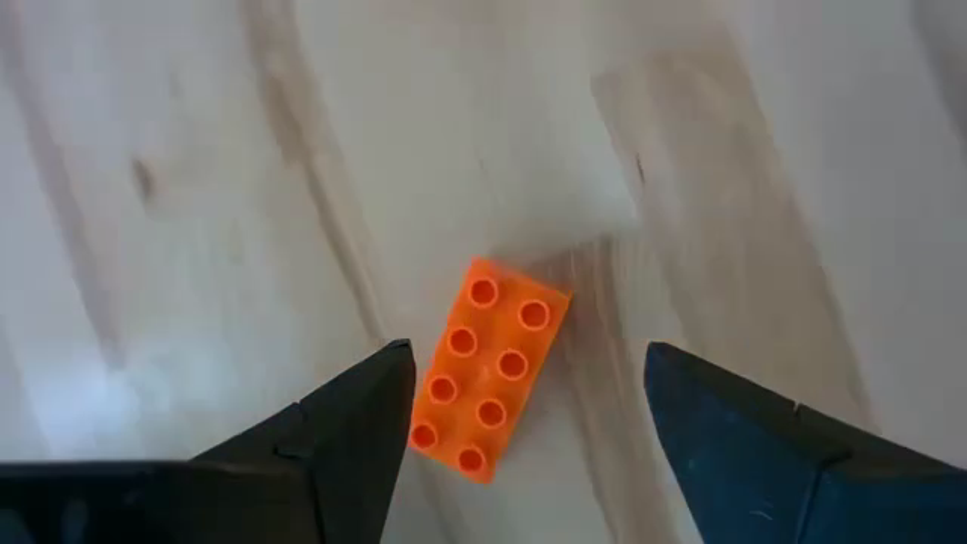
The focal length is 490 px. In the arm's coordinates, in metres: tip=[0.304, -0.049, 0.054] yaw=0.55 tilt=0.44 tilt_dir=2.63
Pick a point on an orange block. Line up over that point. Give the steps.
Orange block: pixel (487, 370)
Going straight down, the gripper lands at: (548, 346)
Gap right in the image ≈ -0.018 m
Gap up in the image ≈ -0.007 m
Image right, in the arm's axes = (cos(yaw), sin(yaw)) = (cos(0.55), sin(0.55)) = (0.853, 0.523)
Image up, in the arm's axes = (-sin(yaw), cos(yaw)) = (-0.523, 0.853)
Move = gap right × image right + gap up × image up = -0.018 × (0.853, 0.523) + (-0.007) × (-0.523, 0.853) = (-0.012, -0.015) m
New position = tip + move = (0.304, -0.049) + (-0.012, -0.015) = (0.292, -0.064) m
Distance to move = √((-0.012)² + (-0.015)²) = 0.019 m
Lined up to begin with (within 0.02 m)? 0.019 < 0.02, so yes
